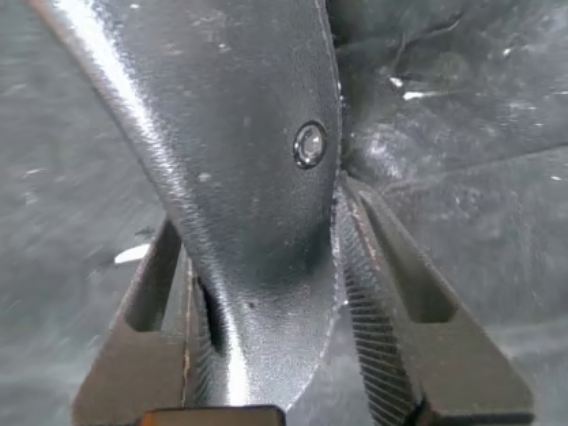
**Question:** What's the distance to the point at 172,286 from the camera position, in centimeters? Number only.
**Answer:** 8.4

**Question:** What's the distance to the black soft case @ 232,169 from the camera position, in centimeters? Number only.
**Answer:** 7.7

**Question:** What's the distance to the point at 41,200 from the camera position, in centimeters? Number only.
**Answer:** 14.8

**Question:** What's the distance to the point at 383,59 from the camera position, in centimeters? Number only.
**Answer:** 14.0

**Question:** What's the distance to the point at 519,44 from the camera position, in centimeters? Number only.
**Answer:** 14.4

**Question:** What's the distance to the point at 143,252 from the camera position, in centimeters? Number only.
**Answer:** 16.6

